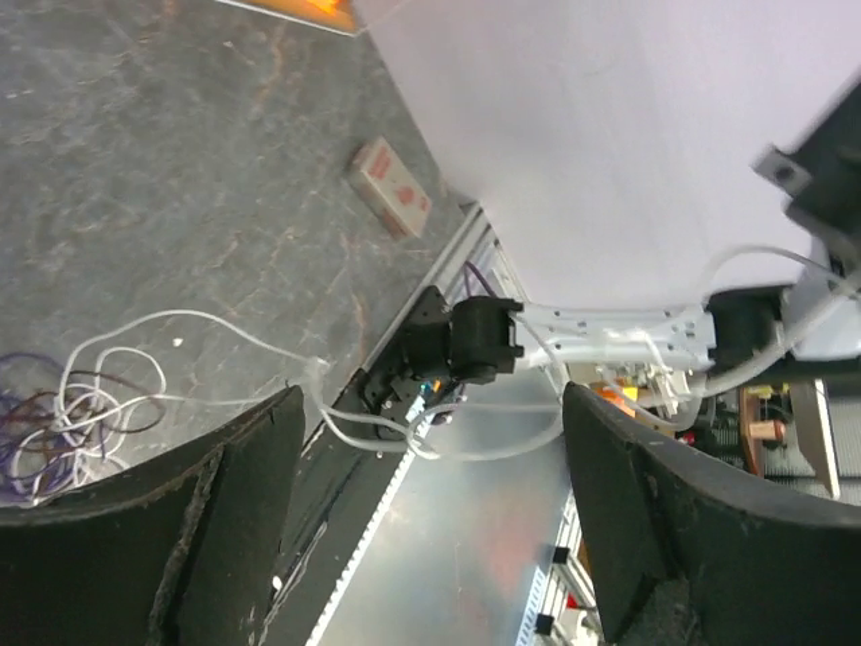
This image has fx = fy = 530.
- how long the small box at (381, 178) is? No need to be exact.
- around 12 cm
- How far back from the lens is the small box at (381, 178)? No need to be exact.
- around 60 cm
